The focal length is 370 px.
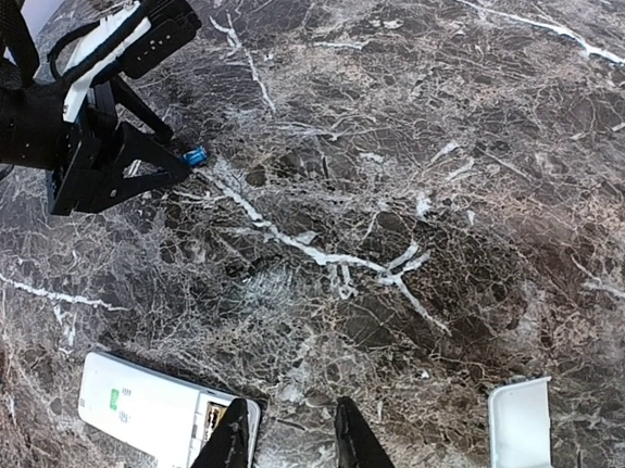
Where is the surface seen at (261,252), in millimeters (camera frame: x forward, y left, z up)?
(238, 33, -12)

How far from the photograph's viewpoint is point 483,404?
177 millimetres

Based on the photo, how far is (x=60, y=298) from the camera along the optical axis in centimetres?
27.3

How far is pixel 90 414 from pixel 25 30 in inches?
9.76

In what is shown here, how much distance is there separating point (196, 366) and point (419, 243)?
160 mm

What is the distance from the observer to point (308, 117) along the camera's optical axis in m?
0.262

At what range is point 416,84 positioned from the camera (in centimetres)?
24.9

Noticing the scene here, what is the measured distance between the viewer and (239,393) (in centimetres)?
21.2

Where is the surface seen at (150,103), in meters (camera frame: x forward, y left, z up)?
(0.315, 0.152, 0.124)

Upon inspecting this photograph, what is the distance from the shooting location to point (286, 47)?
292 mm

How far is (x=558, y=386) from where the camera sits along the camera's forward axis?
168 millimetres

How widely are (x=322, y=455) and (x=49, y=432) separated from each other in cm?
24.0

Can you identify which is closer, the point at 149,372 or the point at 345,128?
the point at 149,372

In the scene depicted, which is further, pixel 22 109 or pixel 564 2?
pixel 564 2

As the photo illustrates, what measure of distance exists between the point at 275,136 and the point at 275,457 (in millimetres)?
216

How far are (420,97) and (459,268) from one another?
0.406 ft

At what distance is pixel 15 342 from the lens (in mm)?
273

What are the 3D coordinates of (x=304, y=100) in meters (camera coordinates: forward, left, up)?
(0.268, 0.005, 0.100)

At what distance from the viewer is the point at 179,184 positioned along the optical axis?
0.273 meters

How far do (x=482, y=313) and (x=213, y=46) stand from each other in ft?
1.049

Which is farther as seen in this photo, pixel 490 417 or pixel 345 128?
pixel 345 128

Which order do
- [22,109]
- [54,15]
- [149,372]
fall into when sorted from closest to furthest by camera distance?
[22,109] < [149,372] < [54,15]

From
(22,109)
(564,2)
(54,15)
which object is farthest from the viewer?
(54,15)
